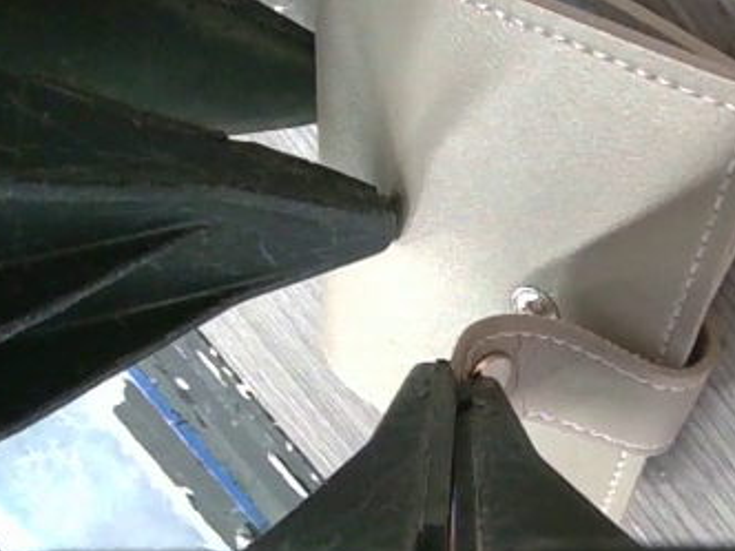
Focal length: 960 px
The card holder at pixel <523, 153> is how far from the camera? Report lengths in centimetres. Answer: Roughly 13.8 cm from the viewpoint.
Which is farther from the spot the photo was taken from, the strap at pixel <589, 386> or point <304, 133>? Answer: I think point <304, 133>.
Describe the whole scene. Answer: A beige stitched wallet or case lies on a grey, wood-grained surface, with its snap strap undone. Dark gripper fingers reach in from the left and the bottom, with one pressing on the case and others at the end of the strap. In the lower left corner there is a dark area with a blue line and a bright, pale patch.
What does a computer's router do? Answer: A router passes data between networks, such as a home network and the internet.
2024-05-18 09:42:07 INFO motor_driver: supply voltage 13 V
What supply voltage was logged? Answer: The logged supply voltage was 13 V.
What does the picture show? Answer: Dark gripper fingers are handling a beige leather-look wallet or case with a snap strap.
Which lies at the greater depth: point <410, 242> or point <156, 423>? Answer: Point <156, 423>, I'd say.
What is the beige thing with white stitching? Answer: It looks like a leather-style wallet or case with a snap strap.
